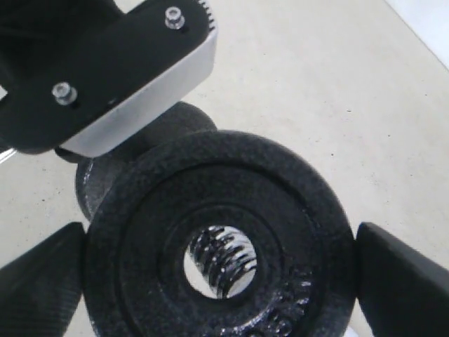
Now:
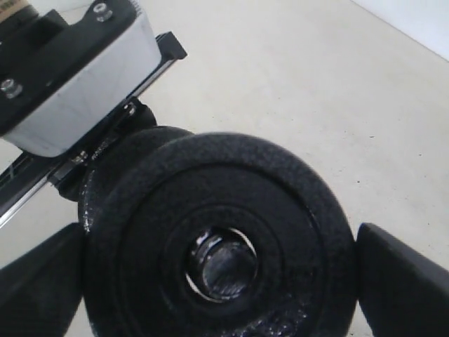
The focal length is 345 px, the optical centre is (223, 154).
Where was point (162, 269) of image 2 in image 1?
moved
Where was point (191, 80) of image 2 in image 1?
hidden
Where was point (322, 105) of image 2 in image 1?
[306, 70]
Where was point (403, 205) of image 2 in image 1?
[368, 182]
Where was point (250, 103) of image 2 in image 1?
[234, 55]
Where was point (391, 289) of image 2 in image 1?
on the gripper
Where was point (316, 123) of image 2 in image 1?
[299, 89]
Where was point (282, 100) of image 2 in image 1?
[267, 58]
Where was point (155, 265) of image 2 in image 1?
moved
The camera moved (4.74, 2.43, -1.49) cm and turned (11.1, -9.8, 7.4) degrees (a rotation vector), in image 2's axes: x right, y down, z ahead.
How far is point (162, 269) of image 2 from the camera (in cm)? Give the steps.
In image 1: it moved, so can't triangulate
Depth by eye ≈ 11.5 cm
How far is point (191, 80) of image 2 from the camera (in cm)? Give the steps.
In image 1: hidden, so can't triangulate
Depth by eye ≈ 54.3 cm
